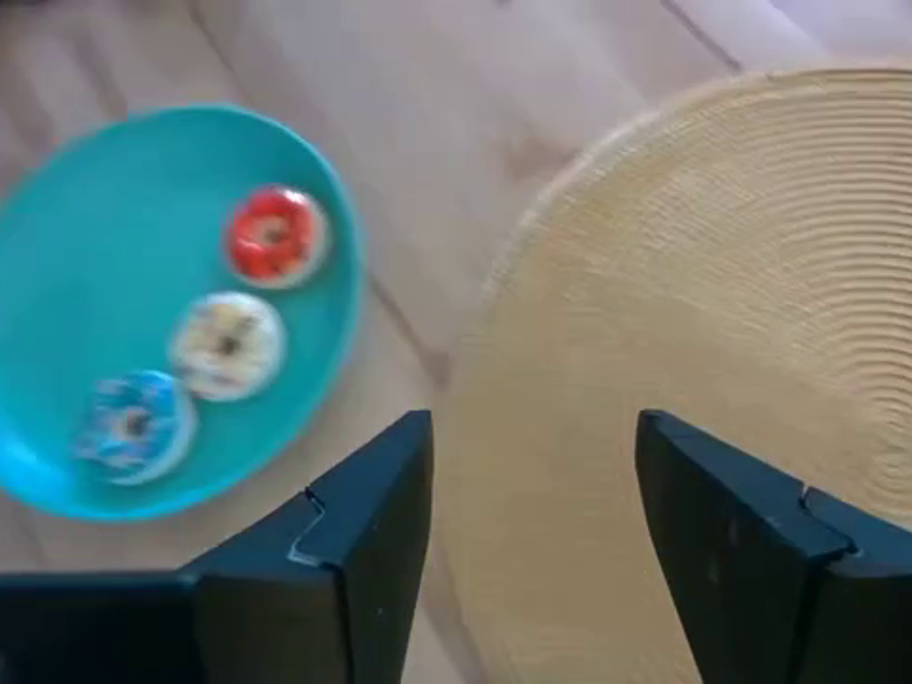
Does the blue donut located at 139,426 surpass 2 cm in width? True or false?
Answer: true
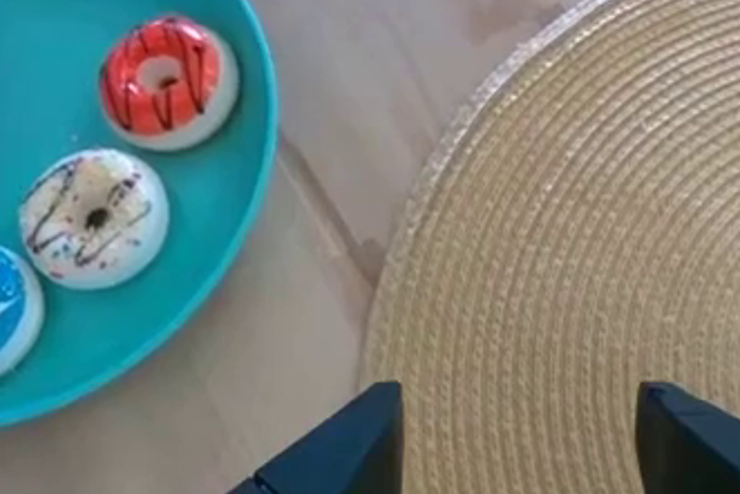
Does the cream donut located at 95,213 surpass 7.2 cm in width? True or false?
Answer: false
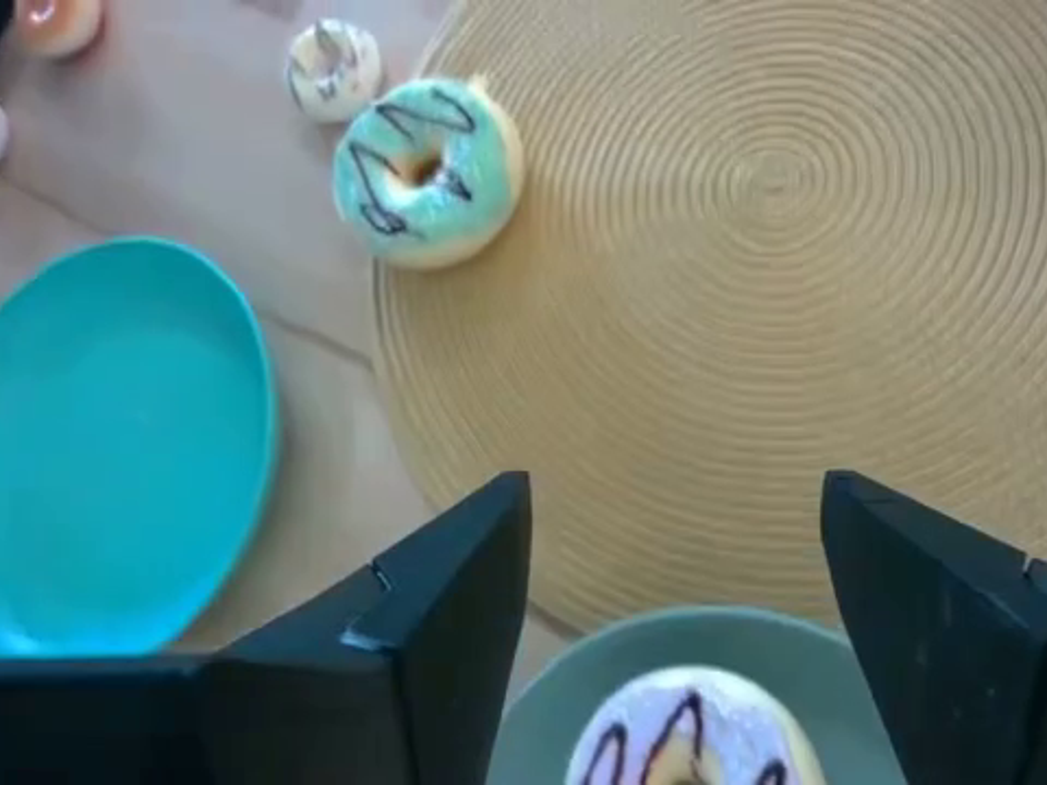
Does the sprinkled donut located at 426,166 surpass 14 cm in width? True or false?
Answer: false
